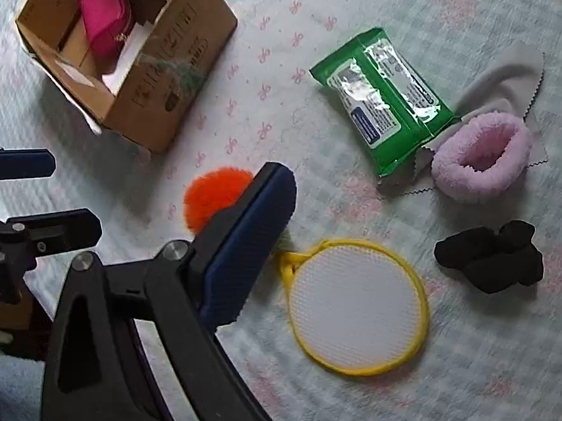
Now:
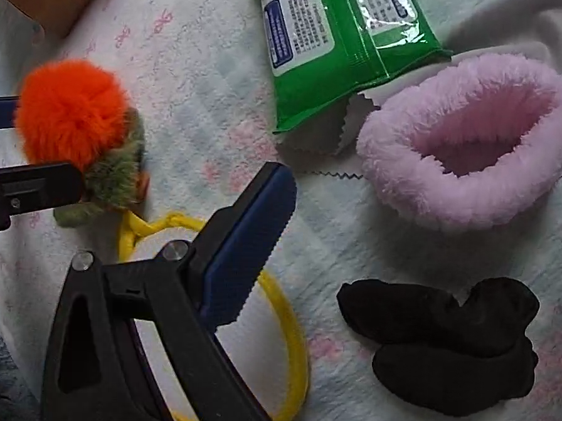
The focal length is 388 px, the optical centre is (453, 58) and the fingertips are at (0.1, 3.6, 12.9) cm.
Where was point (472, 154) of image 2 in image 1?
[482, 163]
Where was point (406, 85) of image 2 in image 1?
[446, 138]
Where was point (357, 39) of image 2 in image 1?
[412, 119]
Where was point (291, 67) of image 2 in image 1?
[380, 142]
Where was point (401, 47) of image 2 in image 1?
[435, 119]
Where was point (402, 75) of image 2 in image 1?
[440, 133]
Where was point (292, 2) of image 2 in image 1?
[368, 106]
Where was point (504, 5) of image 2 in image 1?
[480, 84]
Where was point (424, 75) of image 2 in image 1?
[452, 131]
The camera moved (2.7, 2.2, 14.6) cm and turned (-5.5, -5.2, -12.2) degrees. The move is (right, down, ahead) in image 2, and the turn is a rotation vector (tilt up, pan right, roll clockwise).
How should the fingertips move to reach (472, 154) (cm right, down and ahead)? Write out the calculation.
In image 1: (482, 163)
Lens distortion: too large to triangulate
Depth ~ 11.9 cm
Right of the camera = (x - centre x) * depth / focal length = (472 - 453) * 11.9 / 388 = 0.6 cm
Down from the camera = (y - centre y) * depth / focal length = (154 - 58) * 11.9 / 388 = 2.9 cm
From the fingertips = (right, down, depth) - fingertips = (0.6, 2.9, 11.9) - (0.1, 3.6, 12.9) = (0.5, -0.7, -1.0) cm
Between the fingers? yes
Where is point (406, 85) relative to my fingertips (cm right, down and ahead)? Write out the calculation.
In image 1: (446, 138)
Lens distortion: small
Without the rotation = (446, 138) rotated by (5.5, 5.2, 12.2) degrees = (468, 101)
Parallax in x = 468 - 406 = 62 px
Pixels from centre = 468 - 453 = 15 px
Depth = (focal length * move right - pixels from centre * move ahead) / parallax = (388 * 2.7 - 15 * 14.6) / 62 = (1047.6 - 219) / 62 = 828.6 / 62 = 13.4 cm
Right of the camera = (x - centre x) * depth / focal length = (406 - 453) * 13.4 / 388 = -1.6 cm
Down from the camera = (y - centre y) * depth / focal length = (85 - 58) * 13.4 / 388 = 0.9 cm
From the fingertips = (right, down, depth) - fingertips = (-1.6, 0.9, 13.4) - (0.1, 3.6, 12.9) = (-1.7, -2.7, 0.5) cm
Between the fingers? no
